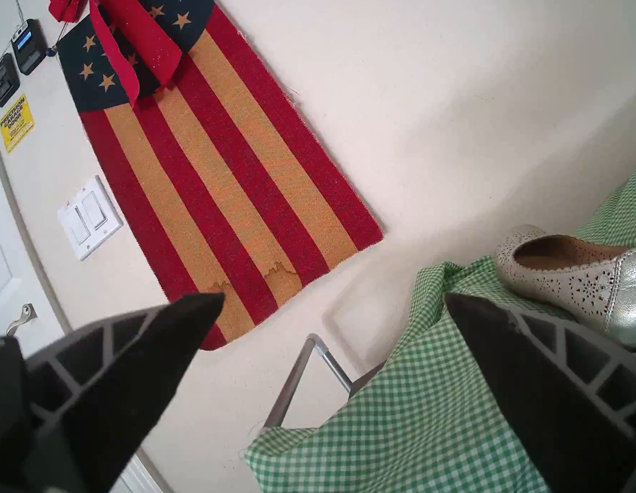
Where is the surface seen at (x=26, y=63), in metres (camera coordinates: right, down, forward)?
(-0.651, -0.386, 0.633)

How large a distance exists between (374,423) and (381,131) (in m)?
0.411

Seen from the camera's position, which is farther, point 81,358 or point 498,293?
point 498,293

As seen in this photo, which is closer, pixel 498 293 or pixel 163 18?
pixel 498 293

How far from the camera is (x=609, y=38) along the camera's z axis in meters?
0.445

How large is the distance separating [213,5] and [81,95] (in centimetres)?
30.7

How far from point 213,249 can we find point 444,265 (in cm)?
35.4

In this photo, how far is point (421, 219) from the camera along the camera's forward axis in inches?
20.02

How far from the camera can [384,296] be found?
52.0 centimetres

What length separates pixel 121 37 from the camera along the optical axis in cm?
58.3

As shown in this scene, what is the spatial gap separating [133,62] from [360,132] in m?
0.439

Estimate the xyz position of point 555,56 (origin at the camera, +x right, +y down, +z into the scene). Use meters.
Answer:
(0.378, -0.296, 0.464)

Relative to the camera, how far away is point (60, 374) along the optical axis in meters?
0.065

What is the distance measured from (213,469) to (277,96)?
0.628 metres

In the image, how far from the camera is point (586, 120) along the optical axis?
18.09 inches

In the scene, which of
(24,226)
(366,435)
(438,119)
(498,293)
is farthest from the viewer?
(24,226)

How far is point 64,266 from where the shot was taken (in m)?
0.620

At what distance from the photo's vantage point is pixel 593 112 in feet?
1.498

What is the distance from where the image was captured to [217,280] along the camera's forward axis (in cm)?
55.4

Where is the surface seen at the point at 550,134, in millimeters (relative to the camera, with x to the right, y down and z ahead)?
(354, -164, 471)

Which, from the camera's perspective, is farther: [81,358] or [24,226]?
[24,226]

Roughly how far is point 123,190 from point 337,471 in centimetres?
55.0

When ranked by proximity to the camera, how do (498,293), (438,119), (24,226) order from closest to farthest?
1. (498,293)
2. (438,119)
3. (24,226)
